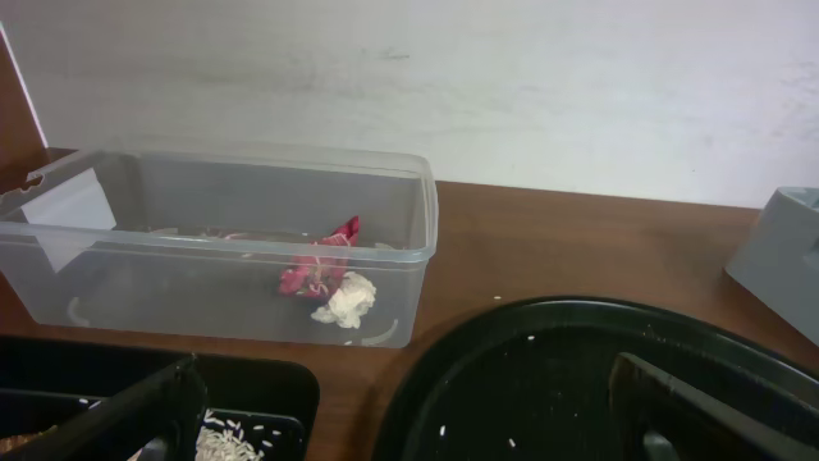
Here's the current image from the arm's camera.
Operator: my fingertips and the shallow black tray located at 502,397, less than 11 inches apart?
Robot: yes
